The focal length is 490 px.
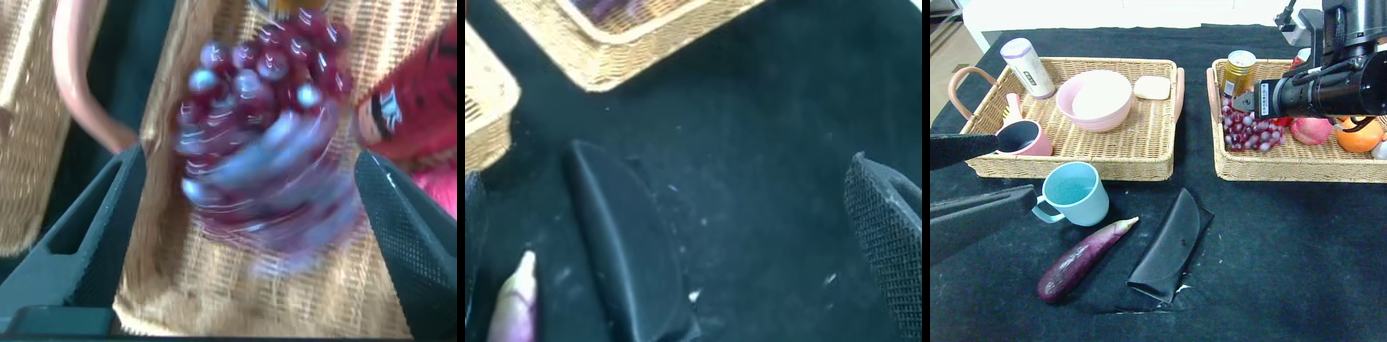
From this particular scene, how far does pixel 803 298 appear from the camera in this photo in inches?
17.02

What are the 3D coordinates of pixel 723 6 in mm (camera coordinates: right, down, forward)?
(30, -175, 539)

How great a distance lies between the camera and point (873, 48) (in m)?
0.671

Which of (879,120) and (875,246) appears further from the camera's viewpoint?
(879,120)

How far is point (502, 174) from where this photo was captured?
1.249 ft

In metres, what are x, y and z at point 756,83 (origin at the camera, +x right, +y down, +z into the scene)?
(0.067, -0.095, 0.555)

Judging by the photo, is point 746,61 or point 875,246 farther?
point 746,61

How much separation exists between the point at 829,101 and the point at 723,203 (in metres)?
0.212

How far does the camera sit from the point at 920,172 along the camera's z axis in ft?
1.902

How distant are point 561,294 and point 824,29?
1.589 ft

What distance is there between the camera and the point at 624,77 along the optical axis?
479 millimetres

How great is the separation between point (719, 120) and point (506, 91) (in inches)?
8.97

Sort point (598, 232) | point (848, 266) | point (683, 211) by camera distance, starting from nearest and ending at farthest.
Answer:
point (598, 232) → point (683, 211) → point (848, 266)

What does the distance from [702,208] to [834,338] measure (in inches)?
6.15

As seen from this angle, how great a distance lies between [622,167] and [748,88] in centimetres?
21.0

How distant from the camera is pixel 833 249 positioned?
0.475m

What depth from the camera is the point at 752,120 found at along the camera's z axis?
1.716 feet

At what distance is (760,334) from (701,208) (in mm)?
117

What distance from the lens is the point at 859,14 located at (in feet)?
2.294

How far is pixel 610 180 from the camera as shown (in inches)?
14.96

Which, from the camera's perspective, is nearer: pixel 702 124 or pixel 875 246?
pixel 875 246

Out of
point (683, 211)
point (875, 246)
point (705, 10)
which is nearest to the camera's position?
point (875, 246)

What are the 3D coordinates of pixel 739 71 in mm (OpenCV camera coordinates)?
(49, -109, 553)
